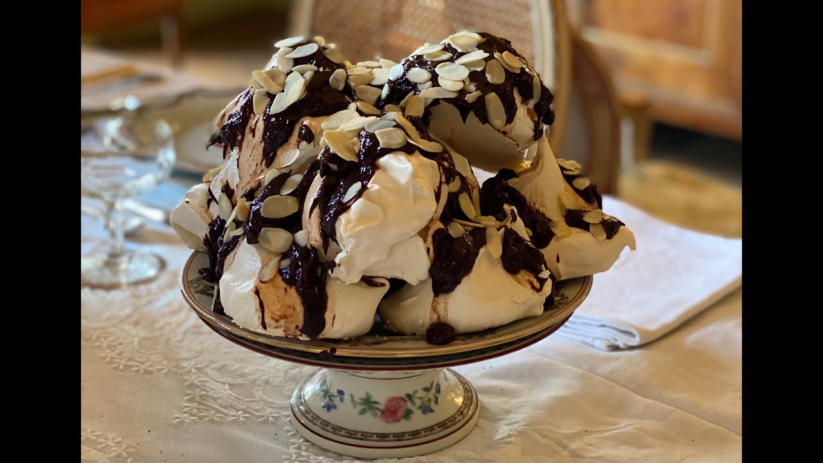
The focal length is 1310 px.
The width of the crystal glassware at x=117, y=179 is 0.065 meters.
In real life, the cake stand base is about 0.110 meters long.
Along its longest axis, the pedestal cake stand measures 0.217 meters.
As far as I can tell, the meringue dessert is 0.684 meters from the camera.
From the pedestal cake stand at x=384, y=374 to the crystal glassware at x=117, y=179 it is 0.350 meters.
Comparing how far the cake stand base and the crystal glassware at x=117, y=179 are from the camera, the farther is the crystal glassware.
Measured along its longest side, the meringue dessert is about 0.236 meters.
